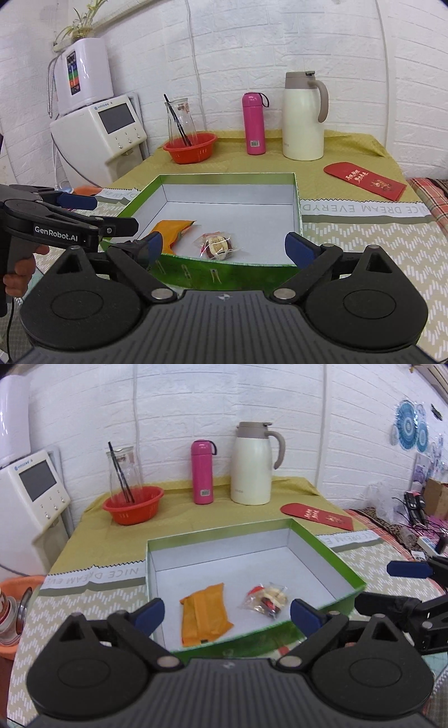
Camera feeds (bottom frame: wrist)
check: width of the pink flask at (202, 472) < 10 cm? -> yep
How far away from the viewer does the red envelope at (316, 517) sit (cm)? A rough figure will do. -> The depth is 57 cm.
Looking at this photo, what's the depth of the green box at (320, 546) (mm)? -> It's about 332 mm away.
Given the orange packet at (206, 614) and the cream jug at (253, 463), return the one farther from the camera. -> The cream jug.
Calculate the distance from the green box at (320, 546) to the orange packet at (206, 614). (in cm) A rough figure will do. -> 22 cm
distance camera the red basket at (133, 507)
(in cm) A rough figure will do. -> Around 47 cm.
